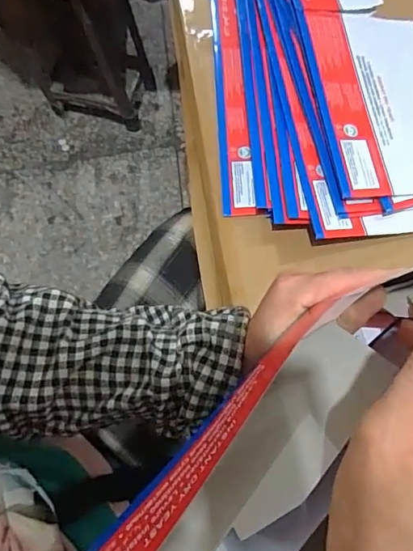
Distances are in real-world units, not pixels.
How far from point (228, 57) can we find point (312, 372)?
477 mm

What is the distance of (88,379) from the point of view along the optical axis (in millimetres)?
314

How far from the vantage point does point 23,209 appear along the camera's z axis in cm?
147.2

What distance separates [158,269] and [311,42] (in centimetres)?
29.6

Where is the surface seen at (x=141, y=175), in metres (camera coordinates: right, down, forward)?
(-0.171, -0.284, 1.456)

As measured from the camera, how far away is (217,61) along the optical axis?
0.607m

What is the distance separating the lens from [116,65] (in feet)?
5.214

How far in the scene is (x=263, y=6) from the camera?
0.563 metres

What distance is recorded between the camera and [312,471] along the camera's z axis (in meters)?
0.202

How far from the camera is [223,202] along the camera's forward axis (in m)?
0.516

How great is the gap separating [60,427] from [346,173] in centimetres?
33.5

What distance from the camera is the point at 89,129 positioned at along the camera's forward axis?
1.545 meters

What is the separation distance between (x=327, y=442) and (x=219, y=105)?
1.524 ft

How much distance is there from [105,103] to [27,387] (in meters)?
1.357

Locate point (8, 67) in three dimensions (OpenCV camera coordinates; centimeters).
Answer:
(-60.9, -65.9, 169.6)

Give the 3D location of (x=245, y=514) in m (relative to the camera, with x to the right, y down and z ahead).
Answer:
(0.020, 0.113, 0.212)

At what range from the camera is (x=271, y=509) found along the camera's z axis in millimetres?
205

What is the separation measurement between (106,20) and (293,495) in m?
1.815
